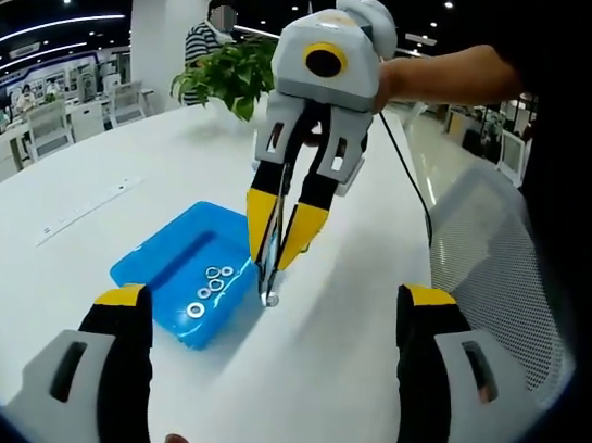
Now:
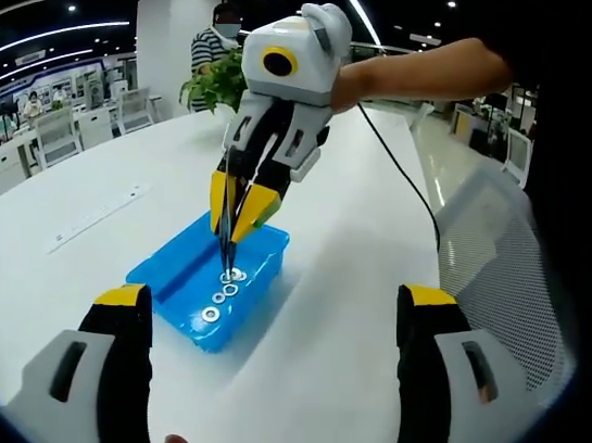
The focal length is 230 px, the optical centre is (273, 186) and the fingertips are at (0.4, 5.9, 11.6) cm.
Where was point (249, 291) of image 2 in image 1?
[235, 287]
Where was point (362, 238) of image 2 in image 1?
[354, 235]
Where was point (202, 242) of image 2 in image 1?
[189, 235]
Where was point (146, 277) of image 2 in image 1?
[131, 271]
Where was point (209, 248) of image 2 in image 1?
[196, 241]
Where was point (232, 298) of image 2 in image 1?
[218, 293]
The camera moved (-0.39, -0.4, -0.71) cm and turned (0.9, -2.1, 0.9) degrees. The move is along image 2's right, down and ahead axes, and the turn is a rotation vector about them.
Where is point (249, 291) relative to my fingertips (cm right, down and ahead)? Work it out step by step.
Same point in image 1: (235, 287)
Lens distortion: small
Corrected for the turn = (235, 287) rotated by (-0.9, 2.1, -0.9) degrees = (245, 291)
Parallax in x = 245 - 249 = -4 px, too small to triangulate
Depth by eye: about 21.2 cm
Right of the camera: about -2.4 cm
Down from the camera: about 10.6 cm
Offset = (right, down, depth) - fingertips = (-2.4, 10.6, 21.2) - (0.4, 5.9, 11.6) = (-2.8, 4.7, 9.6) cm
Between the fingers? no
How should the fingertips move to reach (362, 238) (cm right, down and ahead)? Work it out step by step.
Same point in image 1: (354, 235)
Lens distortion: small
Corrected for the turn = (354, 235) rotated by (-0.9, 2.1, -0.9) degrees = (365, 238)
Parallax in x = 365 - 362 = 3 px, too small to triangulate
Depth by eye: about 34.5 cm
Right of the camera: about 14.3 cm
Down from the camera: about 8.4 cm
Offset = (right, down, depth) - fingertips = (14.3, 8.4, 34.5) - (0.4, 5.9, 11.6) = (13.9, 2.5, 22.9) cm
Between the fingers? no
